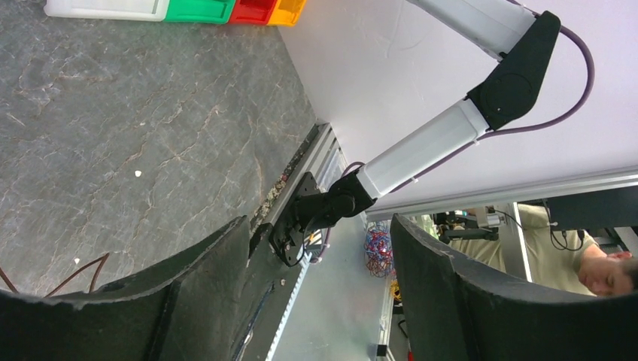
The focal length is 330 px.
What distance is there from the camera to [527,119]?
2.250ft

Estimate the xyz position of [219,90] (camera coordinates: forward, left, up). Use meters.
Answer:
(0.467, 0.151, 0.130)

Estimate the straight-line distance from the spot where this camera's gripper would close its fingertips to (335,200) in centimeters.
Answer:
36.3

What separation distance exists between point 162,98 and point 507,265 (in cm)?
110.9

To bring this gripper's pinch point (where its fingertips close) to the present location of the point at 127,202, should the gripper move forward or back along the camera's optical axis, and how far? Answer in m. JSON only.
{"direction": "forward", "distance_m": 0.164}

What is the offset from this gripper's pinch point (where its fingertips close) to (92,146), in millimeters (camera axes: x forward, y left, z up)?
(143, 209, 51)

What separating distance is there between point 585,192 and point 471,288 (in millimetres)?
867

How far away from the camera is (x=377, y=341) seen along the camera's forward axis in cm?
82.7

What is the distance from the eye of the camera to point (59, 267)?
0.832 ft

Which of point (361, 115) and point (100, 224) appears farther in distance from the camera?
point (361, 115)

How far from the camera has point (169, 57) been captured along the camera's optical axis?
393mm

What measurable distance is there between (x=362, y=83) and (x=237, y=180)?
41.2 cm

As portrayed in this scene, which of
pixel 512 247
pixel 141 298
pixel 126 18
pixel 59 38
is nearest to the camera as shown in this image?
pixel 141 298

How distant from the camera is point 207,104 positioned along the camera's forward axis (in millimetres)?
438

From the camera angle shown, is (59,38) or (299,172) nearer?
(59,38)

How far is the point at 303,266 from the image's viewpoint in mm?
577

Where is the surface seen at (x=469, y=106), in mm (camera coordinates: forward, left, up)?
(425, -192, 98)

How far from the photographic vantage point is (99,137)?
0.299 m

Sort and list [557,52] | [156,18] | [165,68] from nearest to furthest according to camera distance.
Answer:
1. [156,18]
2. [165,68]
3. [557,52]

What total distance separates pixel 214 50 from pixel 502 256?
1.064 meters

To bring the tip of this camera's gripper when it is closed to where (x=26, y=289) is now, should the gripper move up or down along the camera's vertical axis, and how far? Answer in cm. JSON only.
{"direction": "down", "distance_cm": 5.9}

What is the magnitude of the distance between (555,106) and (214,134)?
669 millimetres

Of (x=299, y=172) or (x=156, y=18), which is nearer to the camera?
(x=156, y=18)

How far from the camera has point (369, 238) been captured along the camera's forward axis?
89.4 centimetres

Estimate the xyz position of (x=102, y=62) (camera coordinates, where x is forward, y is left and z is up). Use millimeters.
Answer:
(316, 218, 117)

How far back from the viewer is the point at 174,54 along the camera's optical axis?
1.321 feet

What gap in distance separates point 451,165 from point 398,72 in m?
0.267
